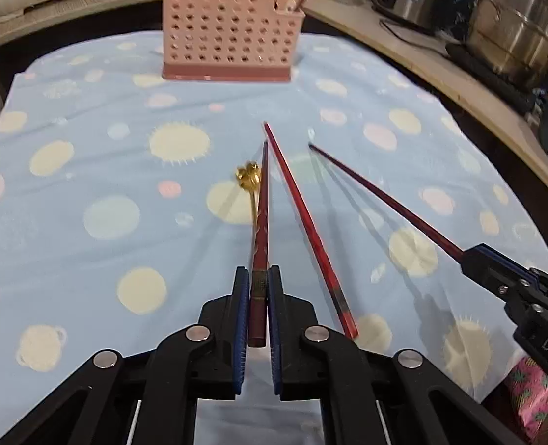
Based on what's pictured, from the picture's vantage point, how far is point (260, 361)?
181 mm

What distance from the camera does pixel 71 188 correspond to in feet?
0.746

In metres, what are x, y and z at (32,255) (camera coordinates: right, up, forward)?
(-0.190, -0.032, 0.182)

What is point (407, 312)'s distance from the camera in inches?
8.59

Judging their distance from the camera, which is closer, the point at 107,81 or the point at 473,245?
the point at 473,245

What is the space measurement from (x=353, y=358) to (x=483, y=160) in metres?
0.477

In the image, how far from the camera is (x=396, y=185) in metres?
0.308

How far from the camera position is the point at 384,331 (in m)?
0.206

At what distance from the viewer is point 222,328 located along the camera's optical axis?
79mm

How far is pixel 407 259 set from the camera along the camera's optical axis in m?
0.249

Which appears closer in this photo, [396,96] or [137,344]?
[137,344]

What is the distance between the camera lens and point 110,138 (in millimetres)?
273

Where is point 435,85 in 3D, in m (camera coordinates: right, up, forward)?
(0.328, 0.265, 0.496)

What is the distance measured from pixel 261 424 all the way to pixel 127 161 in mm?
248

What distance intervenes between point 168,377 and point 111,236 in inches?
7.39

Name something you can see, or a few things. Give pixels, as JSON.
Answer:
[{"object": "chopstick", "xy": [260, 222]}]

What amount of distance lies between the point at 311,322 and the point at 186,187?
20.0 cm
